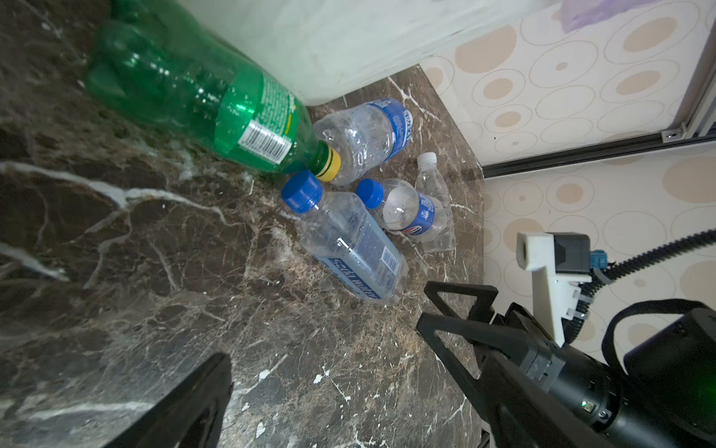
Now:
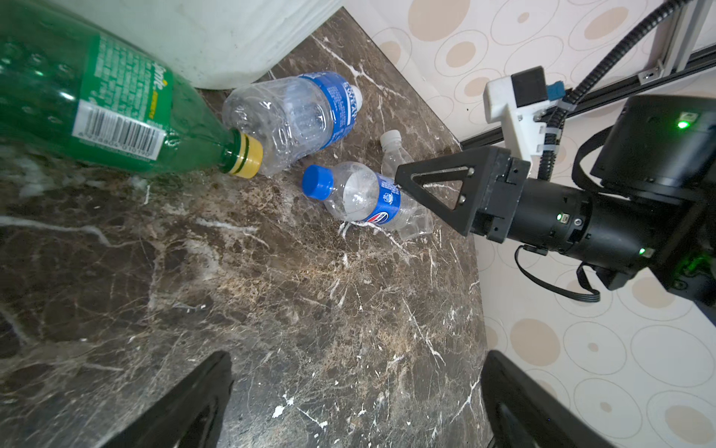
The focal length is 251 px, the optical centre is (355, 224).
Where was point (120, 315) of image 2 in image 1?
[227, 279]
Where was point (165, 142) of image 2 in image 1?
[289, 152]
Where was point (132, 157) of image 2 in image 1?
[265, 160]
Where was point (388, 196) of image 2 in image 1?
[425, 213]
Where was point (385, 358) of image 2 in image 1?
[399, 353]
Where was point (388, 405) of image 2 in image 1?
[396, 395]
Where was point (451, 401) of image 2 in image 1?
[446, 405]
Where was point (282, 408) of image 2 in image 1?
[321, 377]
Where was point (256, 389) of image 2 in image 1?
[305, 357]
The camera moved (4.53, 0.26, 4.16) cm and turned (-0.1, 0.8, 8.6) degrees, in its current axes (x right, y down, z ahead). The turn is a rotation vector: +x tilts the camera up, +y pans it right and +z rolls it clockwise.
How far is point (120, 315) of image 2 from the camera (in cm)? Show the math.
Same point in image 1: (227, 279)
Lens distortion: small
Corrected for the turn = (227, 279) rotated by (0.1, -0.8, -8.6) degrees = (232, 298)
Parallax in x = 232 - 120 = 112 px
Pixels from centre = 232 - 355 = -123 px
Depth = (focal length × move right - pixels from centre × move ahead) / parallax = (251 × 4.53 - (-123) × 4.16) / 112 = (1137.03 - (-511.68)) / 112 = 1648.71 / 112 = 14.7 cm
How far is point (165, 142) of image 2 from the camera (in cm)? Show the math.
Same point in image 1: (289, 152)
Lens distortion: small
Corrected for the turn = (289, 152) rotated by (0.1, -0.8, -8.6) degrees = (275, 162)
Parallax in x = 275 - 165 = 110 px
Pixels from centre = 275 - 355 = -80 px
Depth = (focal length × move right - pixels from centre × move ahead) / parallax = (251 × 4.53 - (-80) × 4.16) / 110 = (1137.03 - (-332.8)) / 110 = 1469.83 / 110 = 13.4 cm
